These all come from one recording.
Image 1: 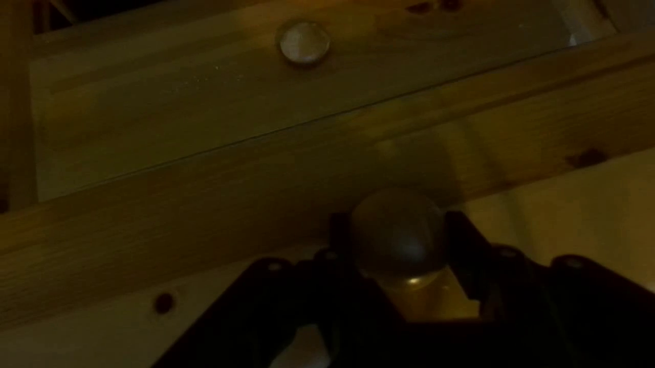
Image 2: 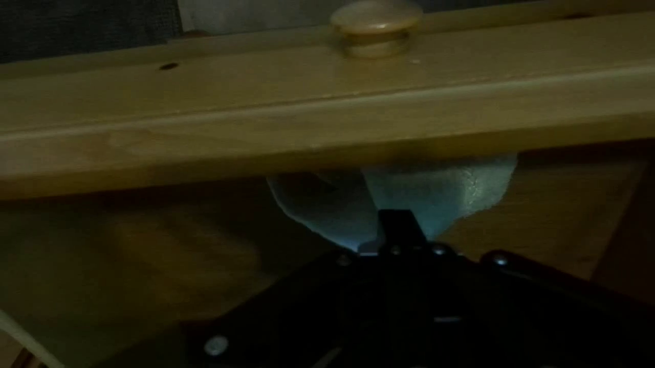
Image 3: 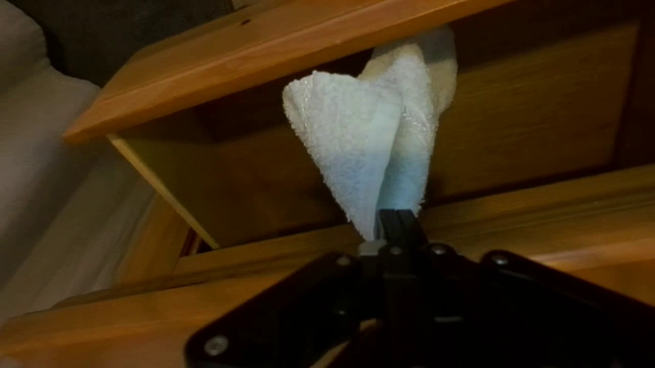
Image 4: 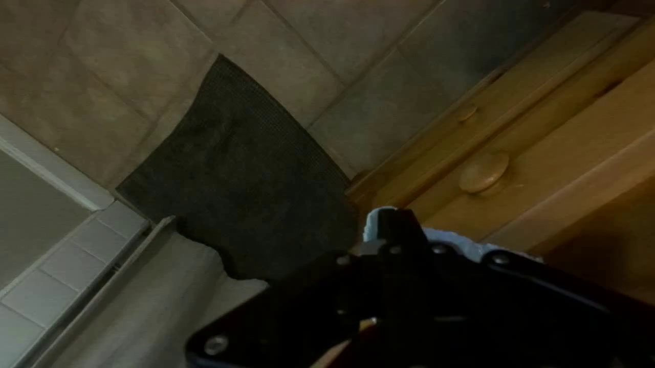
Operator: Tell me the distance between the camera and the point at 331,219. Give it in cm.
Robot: 113
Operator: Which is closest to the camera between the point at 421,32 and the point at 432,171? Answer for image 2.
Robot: point at 432,171
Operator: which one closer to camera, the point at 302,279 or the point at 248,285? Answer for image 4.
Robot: point at 302,279
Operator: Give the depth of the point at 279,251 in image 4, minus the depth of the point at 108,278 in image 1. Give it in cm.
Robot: 103
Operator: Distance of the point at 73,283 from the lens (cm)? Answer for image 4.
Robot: 93
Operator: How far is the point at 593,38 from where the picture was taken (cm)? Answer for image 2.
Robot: 17
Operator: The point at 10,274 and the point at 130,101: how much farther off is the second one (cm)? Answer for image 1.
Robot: 17
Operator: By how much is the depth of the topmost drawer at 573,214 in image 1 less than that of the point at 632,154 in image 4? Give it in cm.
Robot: 5
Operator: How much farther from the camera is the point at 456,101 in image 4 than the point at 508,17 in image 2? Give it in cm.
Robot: 68
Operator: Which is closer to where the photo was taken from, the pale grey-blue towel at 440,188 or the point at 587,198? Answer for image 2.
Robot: pale grey-blue towel at 440,188
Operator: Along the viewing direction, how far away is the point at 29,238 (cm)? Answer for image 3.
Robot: 78
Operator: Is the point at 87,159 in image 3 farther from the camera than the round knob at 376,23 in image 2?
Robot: Yes.
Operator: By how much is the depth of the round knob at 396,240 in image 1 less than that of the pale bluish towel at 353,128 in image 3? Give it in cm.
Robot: 3
